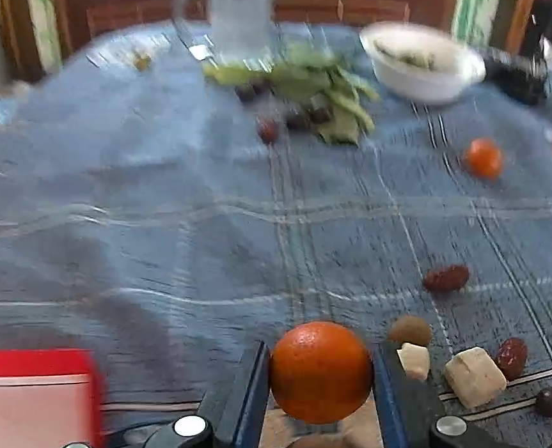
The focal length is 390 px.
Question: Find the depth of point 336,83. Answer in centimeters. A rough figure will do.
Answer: about 42 centimeters

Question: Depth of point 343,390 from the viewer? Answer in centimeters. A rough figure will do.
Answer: about 10 centimeters

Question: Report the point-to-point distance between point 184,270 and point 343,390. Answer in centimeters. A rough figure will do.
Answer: about 16 centimeters

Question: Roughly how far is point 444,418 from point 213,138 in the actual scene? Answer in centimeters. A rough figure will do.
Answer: about 32 centimeters

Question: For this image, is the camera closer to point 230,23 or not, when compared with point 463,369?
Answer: no

